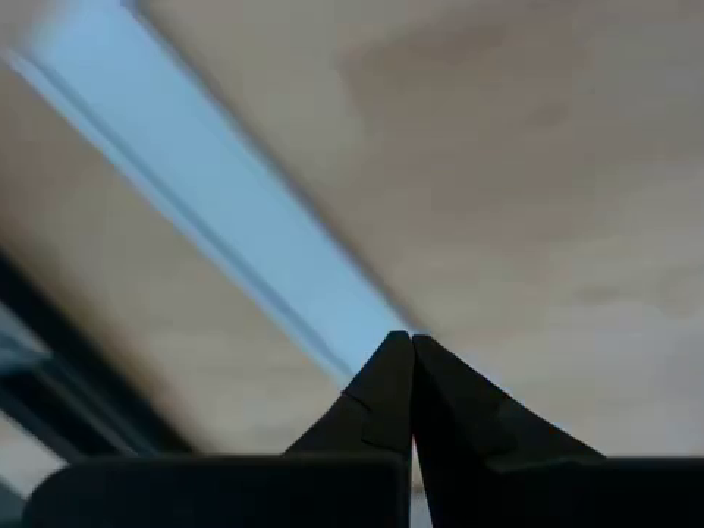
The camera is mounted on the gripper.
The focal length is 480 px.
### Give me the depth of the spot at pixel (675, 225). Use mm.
approx. 189 mm

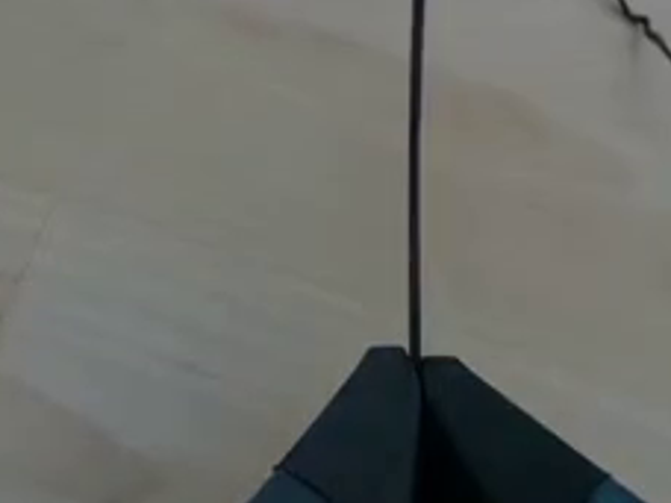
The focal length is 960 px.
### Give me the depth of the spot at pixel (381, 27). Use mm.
approx. 171 mm

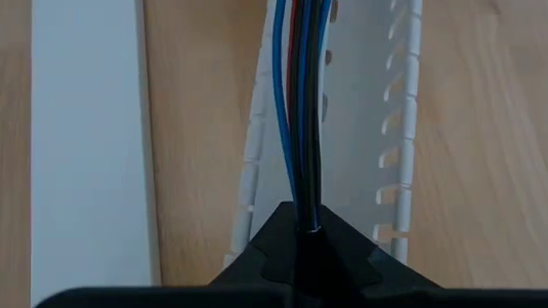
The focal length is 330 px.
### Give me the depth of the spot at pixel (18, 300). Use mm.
approx. 141 mm

